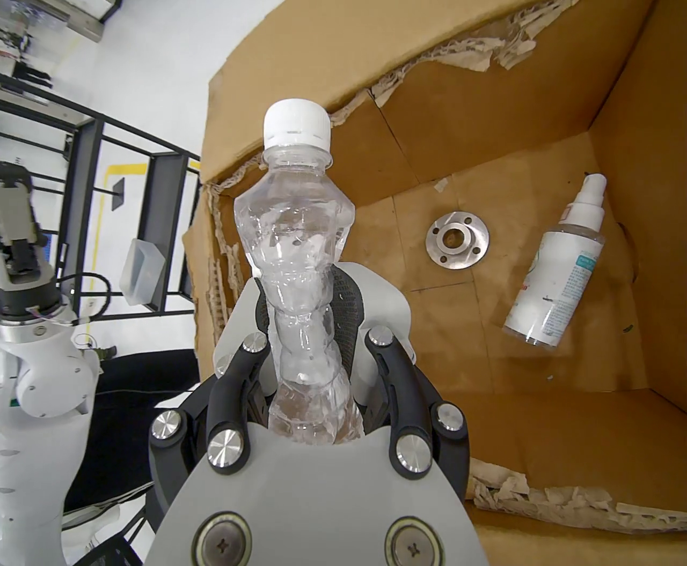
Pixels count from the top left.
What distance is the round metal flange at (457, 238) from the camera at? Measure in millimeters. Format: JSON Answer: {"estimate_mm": 244}
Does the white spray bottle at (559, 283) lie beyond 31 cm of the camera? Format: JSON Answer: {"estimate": false}
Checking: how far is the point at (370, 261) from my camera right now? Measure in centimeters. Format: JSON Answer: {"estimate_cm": 30.9}
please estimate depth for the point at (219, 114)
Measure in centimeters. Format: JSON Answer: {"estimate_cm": 21.7}
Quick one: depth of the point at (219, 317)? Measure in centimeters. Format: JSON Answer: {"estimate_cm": 21.5}
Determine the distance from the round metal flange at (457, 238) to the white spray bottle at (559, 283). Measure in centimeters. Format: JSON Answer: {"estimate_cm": 9.3}
